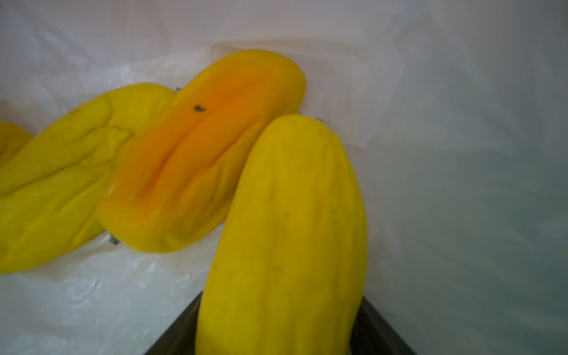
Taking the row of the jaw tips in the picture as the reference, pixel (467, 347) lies below it.
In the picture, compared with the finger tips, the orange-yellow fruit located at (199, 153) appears higher.
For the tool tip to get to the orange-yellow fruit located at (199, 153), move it 1.5 in left, 2.3 in up and 1.1 in forward.
